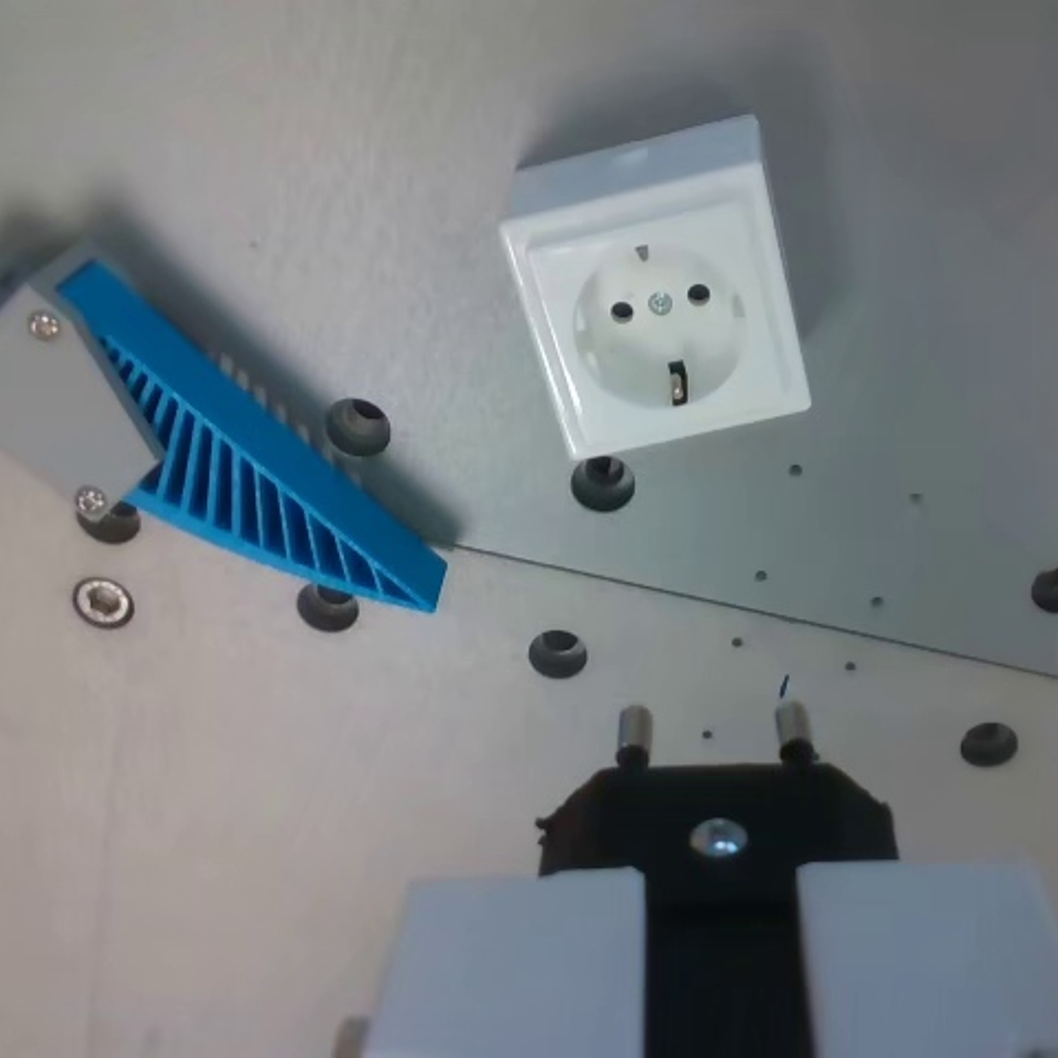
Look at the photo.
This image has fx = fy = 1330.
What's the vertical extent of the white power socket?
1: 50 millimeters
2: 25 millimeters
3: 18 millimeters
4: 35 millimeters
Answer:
1
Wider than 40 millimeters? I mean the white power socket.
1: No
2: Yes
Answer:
2
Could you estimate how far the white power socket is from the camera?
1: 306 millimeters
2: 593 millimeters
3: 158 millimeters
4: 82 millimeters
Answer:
1
